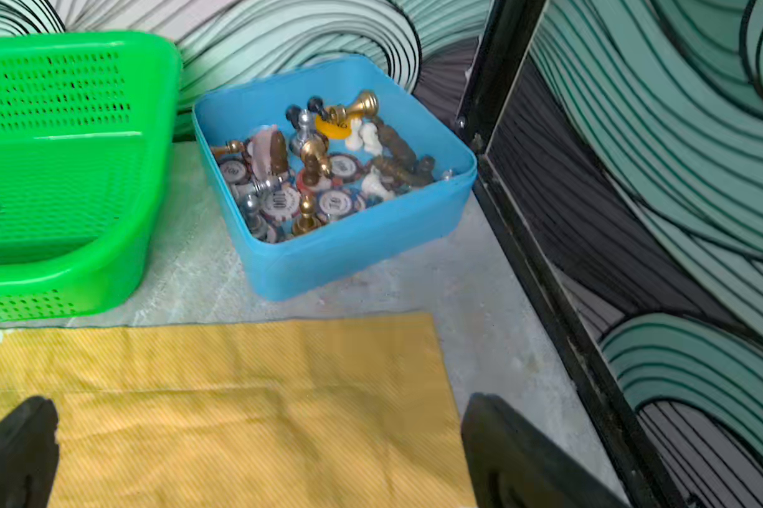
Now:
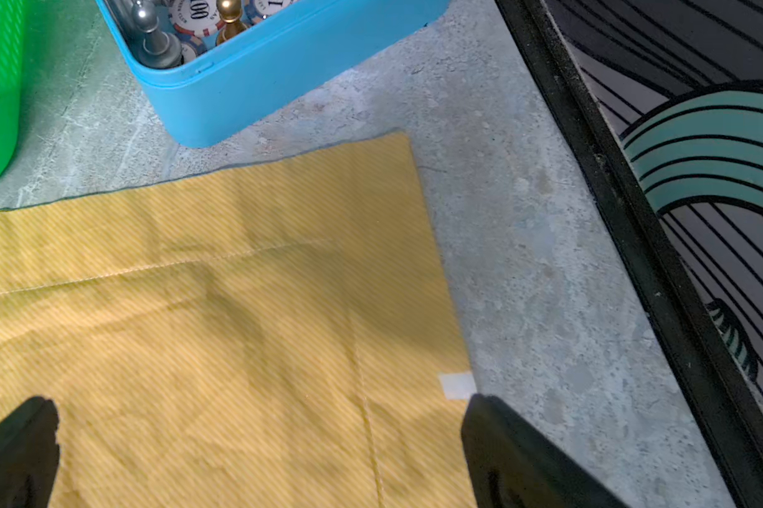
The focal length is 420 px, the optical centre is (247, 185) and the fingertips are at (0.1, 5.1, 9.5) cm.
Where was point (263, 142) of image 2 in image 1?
[322, 304]
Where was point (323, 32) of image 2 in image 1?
[373, 233]
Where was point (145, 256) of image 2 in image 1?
[231, 377]
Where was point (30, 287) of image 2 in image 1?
[139, 389]
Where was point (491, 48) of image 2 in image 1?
[489, 259]
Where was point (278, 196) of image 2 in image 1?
[333, 345]
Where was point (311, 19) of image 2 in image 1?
[366, 223]
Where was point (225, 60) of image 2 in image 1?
[308, 242]
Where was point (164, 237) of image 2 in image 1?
[246, 365]
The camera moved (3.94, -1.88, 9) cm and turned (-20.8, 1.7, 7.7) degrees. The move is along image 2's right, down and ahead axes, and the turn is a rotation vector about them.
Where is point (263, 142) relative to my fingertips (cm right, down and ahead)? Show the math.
In image 1: (322, 304)
Lens distortion: small
Corrected for the turn = (322, 304) rotated by (20.8, -1.7, -7.7) degrees = (312, 139)
Parallax in x = 312 − 263 = 49 px
Pixels from centre = 312 − 247 = 65 px
Depth = (focal length × move right − pixels from centre × move ahead) ÷ parallax = (420 × 3.94 − 65 × 9) ÷ 49 = (1654.8 − 585) ÷ 49 = 1069.8 ÷ 49 = 21.8 cm
Right of the camera = (x − centre x) × depth ÷ focal length = (263 − 247) × 21.8 ÷ 420 = 0.8 cm
Down from the camera = (y − centre y) × depth ÷ focal length = (142 − 185) × 21.8 ÷ 420 = -2.2 cm
Offset = (right, down, depth) − fingertips = (0.8, -2.2, 21.8) − (0.1, 5.1, 9.5) = (0.7, -7.3, 12.3) cm
Would the fingertips close on that exact spot? no
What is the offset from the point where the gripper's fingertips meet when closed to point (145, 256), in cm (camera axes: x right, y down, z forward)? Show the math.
In image 1: (231, 377)
Lens distortion: small
Corrected for the turn = (231, 377) rotated by (20.8, -1.7, -7.7) degrees = (234, 214)
Parallax in x = 234 − 145 = 89 px
Pixels from centre = 234 − 247 = -13 px
Depth = (focal length × move right − pixels from centre × move ahead) ÷ parallax = (420 × 3.94 − (-13) × 9) ÷ 89 = (1654.8 − (-117)) ÷ 89 = 1771.8 ÷ 89 = 19.9 cm
Right of the camera ≈ -4.9 cm
Down from the camera ≈ 3.1 cm
Offset = (right, down, depth) − fingertips = (-4.9, 3.1, 19.9) − (0.1, 5.1, 9.5) = (-5.0, -2.0, 10.4) cm
Would the fingertips close on that exact spot? no
